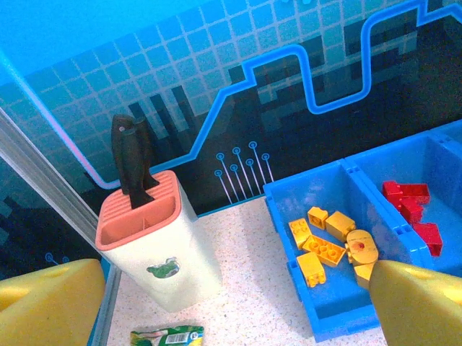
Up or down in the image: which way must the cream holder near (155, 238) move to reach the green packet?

down

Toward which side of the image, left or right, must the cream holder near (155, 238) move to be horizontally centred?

right

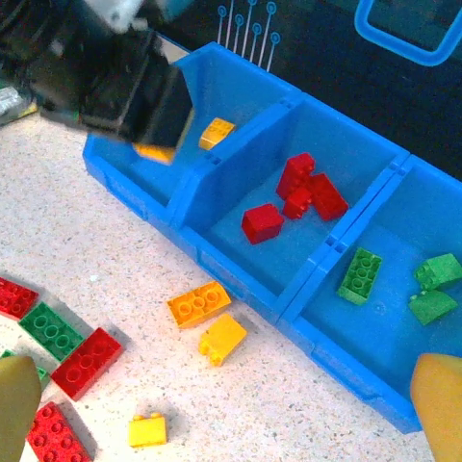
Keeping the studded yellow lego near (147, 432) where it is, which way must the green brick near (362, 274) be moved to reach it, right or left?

left

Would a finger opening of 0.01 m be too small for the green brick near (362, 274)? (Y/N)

Y

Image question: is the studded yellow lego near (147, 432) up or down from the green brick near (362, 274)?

down

